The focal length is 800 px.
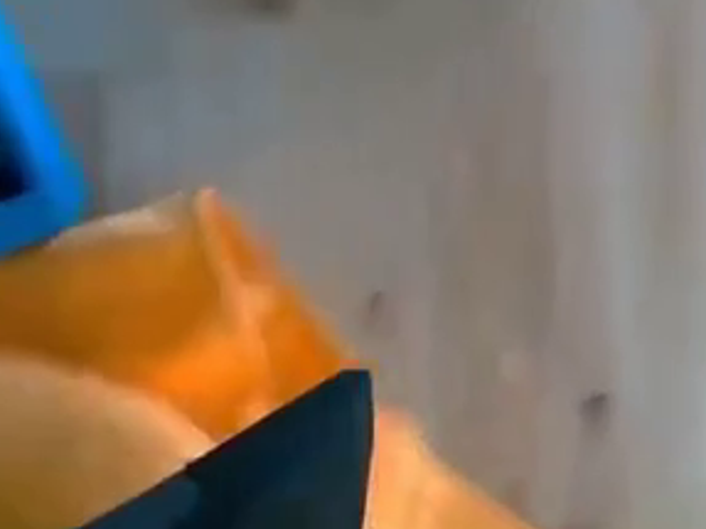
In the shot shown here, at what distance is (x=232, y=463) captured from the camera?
0.264 feet

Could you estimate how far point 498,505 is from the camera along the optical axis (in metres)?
0.293

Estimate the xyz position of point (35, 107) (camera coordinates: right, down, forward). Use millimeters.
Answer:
(-68, -34, 193)

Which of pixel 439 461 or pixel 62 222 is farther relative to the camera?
pixel 439 461

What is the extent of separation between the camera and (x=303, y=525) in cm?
8.2

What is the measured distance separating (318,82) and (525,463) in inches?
6.17

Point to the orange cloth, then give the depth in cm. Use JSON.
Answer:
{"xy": [23, 441], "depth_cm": 20.1}

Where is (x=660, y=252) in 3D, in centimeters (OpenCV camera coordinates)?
(12.6, -0.5, 31.4)

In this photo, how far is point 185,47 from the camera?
0.251 meters

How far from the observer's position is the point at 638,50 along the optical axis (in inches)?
12.05

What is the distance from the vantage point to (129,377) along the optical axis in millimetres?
233

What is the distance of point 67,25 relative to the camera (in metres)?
0.240

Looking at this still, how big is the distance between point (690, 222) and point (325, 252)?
15.9 centimetres

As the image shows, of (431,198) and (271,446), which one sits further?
(431,198)

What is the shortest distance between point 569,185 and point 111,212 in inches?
6.24

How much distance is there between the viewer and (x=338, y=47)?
26.6 centimetres

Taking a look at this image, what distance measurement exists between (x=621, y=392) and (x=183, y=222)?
0.597 ft

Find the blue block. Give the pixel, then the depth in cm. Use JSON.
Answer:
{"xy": [13, 104], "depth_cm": 18.8}

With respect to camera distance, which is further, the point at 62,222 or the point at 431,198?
the point at 431,198
